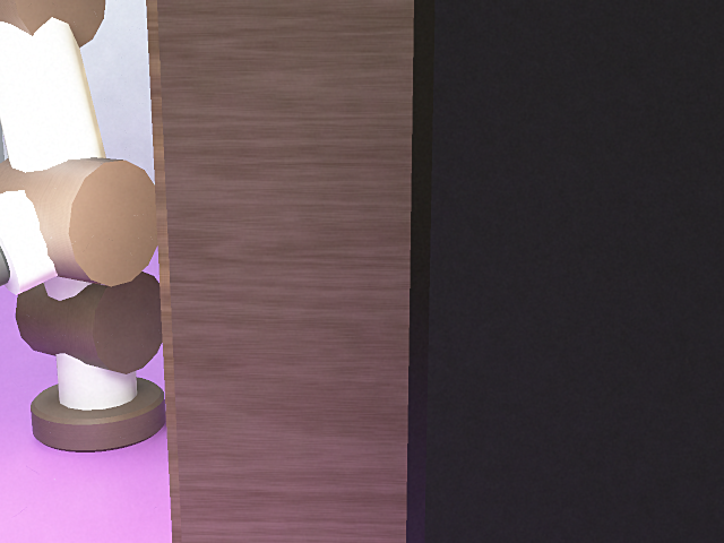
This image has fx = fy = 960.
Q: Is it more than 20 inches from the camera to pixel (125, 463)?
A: yes
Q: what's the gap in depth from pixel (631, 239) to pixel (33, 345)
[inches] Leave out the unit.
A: 23.8
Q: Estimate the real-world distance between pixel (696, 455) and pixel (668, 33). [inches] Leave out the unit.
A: 6.2
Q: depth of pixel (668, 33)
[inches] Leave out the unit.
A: 13.4
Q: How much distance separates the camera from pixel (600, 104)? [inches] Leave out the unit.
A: 14.0
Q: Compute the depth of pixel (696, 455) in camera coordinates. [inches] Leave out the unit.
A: 14.5
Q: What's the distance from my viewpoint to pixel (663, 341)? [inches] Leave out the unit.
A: 14.4
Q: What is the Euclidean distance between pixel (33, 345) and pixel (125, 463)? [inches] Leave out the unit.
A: 6.4
